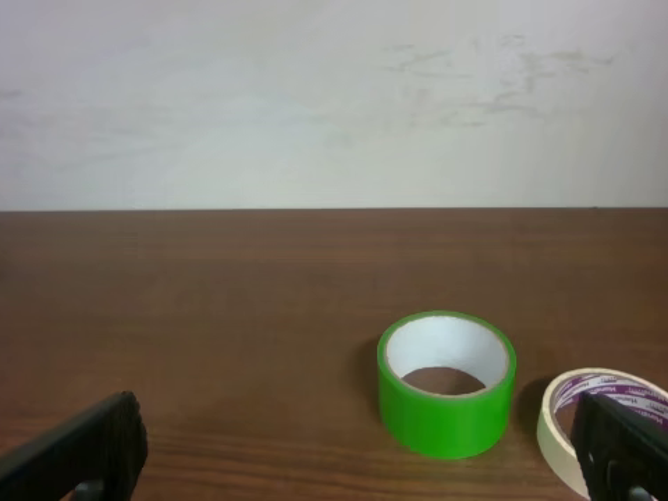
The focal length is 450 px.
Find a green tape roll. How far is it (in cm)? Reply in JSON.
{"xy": [447, 426], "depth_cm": 27.0}
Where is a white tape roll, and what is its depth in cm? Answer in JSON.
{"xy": [626, 388], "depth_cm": 30.3}
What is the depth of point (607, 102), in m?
0.54
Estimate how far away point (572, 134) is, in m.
0.56
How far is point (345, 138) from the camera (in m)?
0.59
